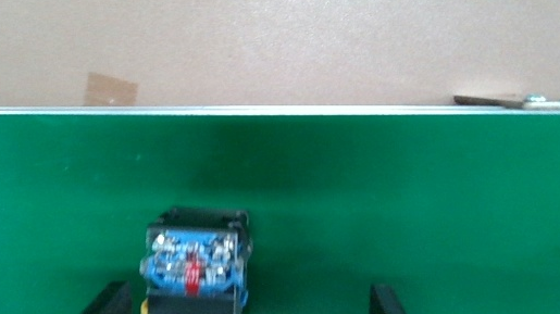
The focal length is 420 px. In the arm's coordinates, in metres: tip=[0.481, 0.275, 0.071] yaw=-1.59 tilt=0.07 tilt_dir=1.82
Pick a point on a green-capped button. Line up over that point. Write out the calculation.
Green-capped button: at (196, 271)
Spot straight below the gripper: (254, 296)
Offset right in the image ≈ -0.016 m
Offset up in the image ≈ 0.020 m
Image right, in the arm's axes = (cos(yaw), sin(yaw)) = (cos(-1.59), sin(-1.59)) = (-0.019, -1.000)
Image up, in the arm's axes = (-sin(yaw), cos(yaw)) = (1.000, -0.019)
Move = offset right * image right + offset up * image up = -0.016 * (-0.019, -1.000) + 0.020 * (1.000, -0.019) = (0.020, 0.016) m
Goal = tip + move = (0.481, 0.275) + (0.020, 0.016) = (0.501, 0.291) m
Distance to move = sqrt(0.020^2 + 0.016^2) = 0.026 m
Lined up to begin with (within 0.02 m)? 0.026 >= 0.02, so no
